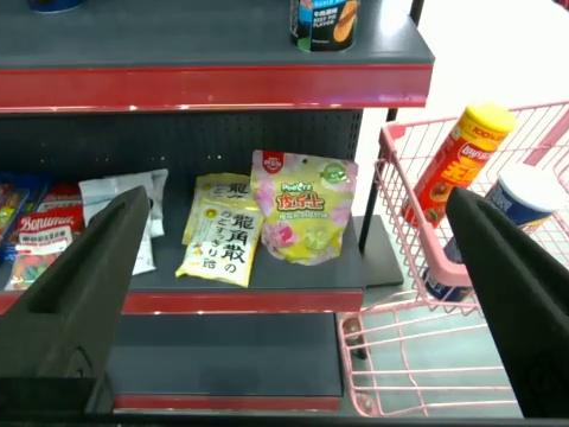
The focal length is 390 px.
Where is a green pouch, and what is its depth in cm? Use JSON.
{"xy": [302, 205], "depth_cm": 64.6}
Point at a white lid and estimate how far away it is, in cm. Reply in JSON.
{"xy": [532, 186], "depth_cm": 41.5}
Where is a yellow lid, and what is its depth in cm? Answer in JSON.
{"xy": [491, 118], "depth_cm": 50.2}
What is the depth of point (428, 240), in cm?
48.3
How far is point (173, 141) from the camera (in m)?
0.810
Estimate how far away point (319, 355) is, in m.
1.009
